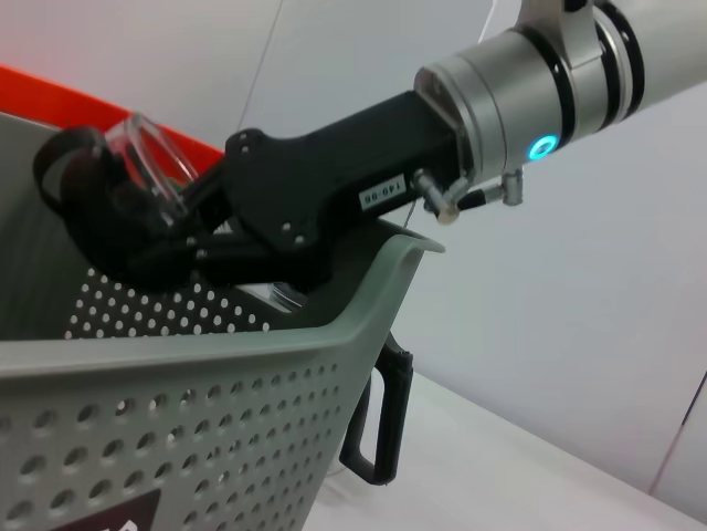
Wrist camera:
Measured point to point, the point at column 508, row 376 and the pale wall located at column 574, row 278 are 14.5 cm apart.
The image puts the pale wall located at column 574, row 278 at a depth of 80.8 cm.
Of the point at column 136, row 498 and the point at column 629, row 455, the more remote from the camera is the point at column 629, row 455.
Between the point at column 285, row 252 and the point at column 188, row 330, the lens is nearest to the point at column 285, row 252.
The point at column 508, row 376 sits 83.9 cm from the camera.
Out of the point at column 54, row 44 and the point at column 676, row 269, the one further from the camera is the point at column 676, row 269.
